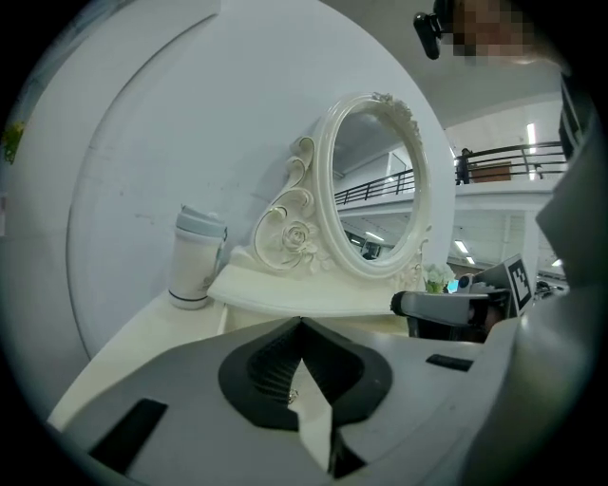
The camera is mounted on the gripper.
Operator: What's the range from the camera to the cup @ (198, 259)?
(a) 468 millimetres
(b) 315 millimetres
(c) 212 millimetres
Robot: c
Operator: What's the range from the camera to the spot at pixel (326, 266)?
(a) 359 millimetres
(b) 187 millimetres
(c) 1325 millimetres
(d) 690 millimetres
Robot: a
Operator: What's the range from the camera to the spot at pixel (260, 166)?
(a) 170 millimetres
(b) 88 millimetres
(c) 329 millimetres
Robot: c
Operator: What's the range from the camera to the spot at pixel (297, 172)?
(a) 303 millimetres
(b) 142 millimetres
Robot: a
